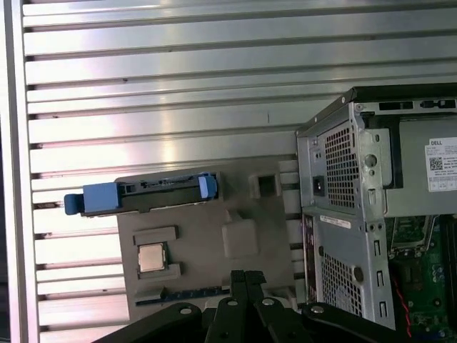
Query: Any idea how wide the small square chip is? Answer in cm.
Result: 3.4 centimeters
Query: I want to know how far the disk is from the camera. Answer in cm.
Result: 22.2 centimeters
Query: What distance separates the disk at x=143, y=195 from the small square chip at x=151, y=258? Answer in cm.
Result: 16.3 centimeters
